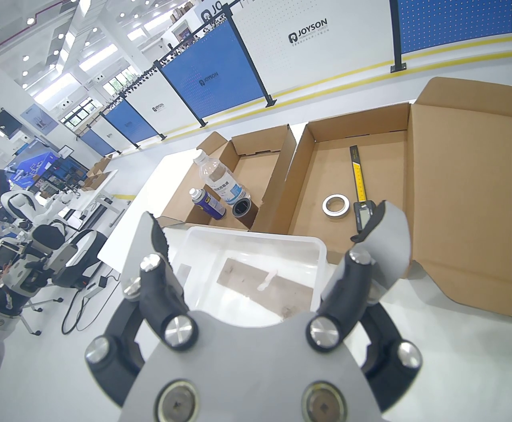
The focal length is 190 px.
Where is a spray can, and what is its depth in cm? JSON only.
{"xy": [201, 198], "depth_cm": 47.1}
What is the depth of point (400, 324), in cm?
24.0
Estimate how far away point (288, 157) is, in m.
0.505
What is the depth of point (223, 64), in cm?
244.9
